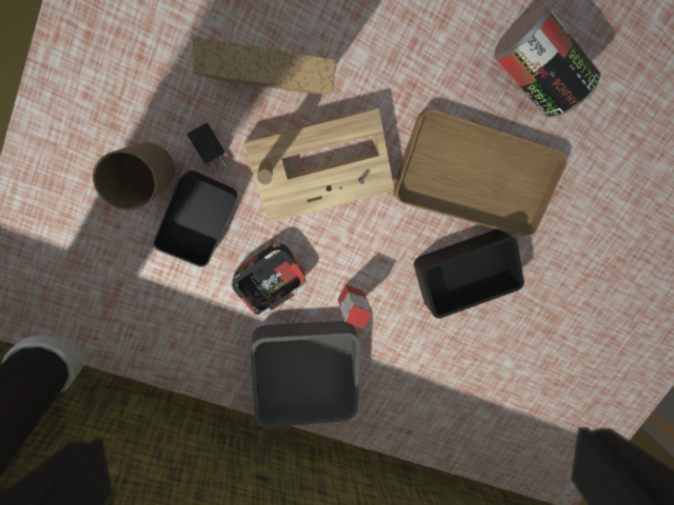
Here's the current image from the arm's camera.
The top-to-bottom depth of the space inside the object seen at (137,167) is 0.091 m.
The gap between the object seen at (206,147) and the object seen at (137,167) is 0.034 m.
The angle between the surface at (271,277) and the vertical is 90 deg.
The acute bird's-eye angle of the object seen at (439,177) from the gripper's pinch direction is 18 deg.
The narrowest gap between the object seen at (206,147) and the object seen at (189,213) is 0.013 m.
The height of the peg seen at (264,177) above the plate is 0.069 m.
